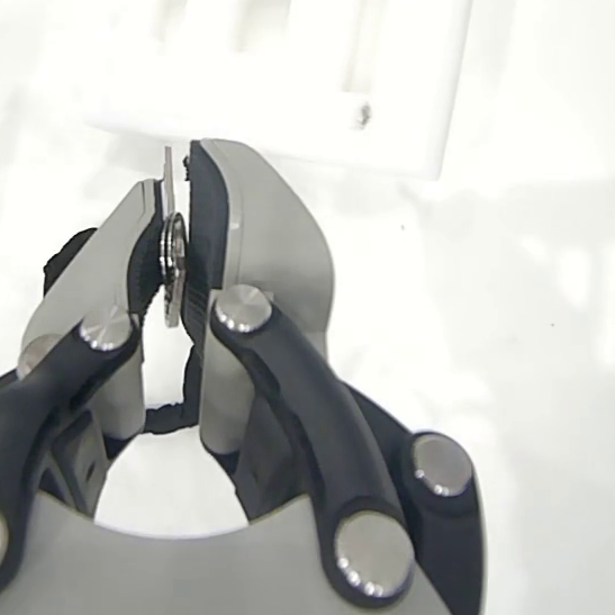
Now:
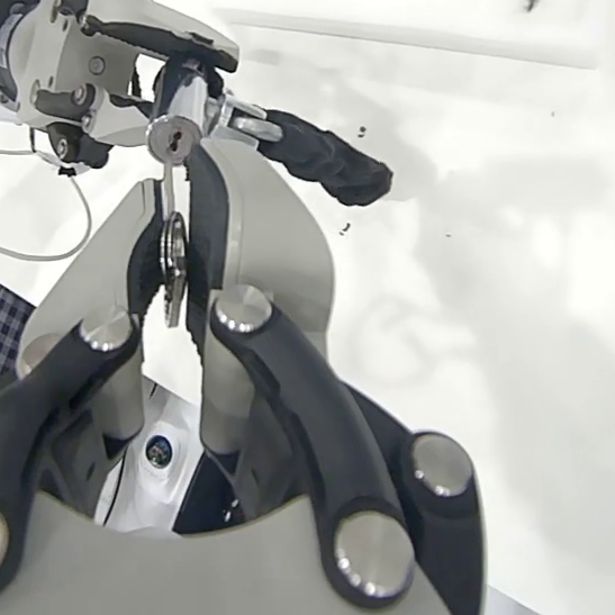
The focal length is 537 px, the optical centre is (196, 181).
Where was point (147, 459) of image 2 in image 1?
hidden
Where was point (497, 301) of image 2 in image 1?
hidden
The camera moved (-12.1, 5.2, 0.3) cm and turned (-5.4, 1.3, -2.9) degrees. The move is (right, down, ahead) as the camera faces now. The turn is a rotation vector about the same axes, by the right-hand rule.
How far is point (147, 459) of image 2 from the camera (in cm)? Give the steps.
In image 1: hidden, so can't triangulate
Estimated depth ≈ 81.6 cm
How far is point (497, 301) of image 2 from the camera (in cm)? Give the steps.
In image 1: hidden, so can't triangulate
Estimated depth ≈ 38.6 cm
